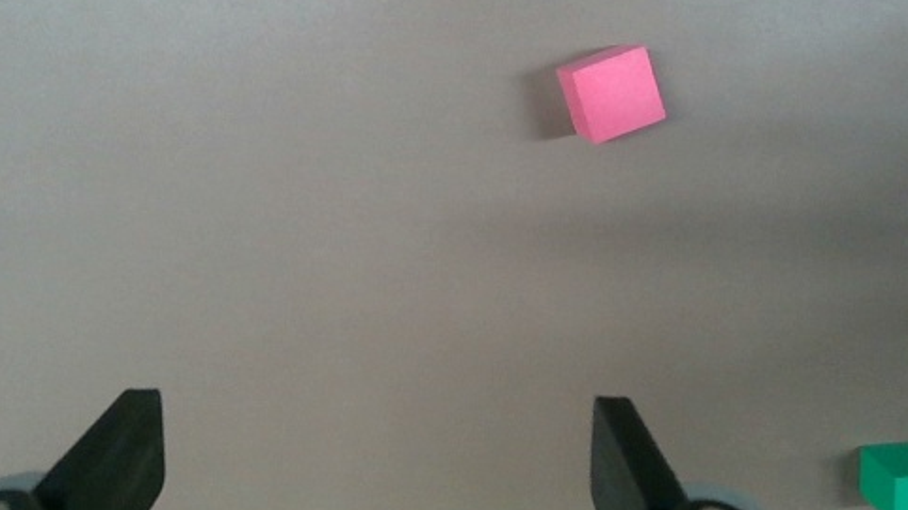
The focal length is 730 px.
- From the wrist cam's point of view, where is the pink cube relative to the gripper's aim, horizontally and vertically? (Unit: inches) Roughly is fine. Format: JSON Count right and down as positive.
- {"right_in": 6, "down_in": -3}
- How far forward along the gripper's axis does the pink cube sit relative to the gripper's fingertips? (Unit: inches) Roughly is fine. Format: JSON
- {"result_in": 16}
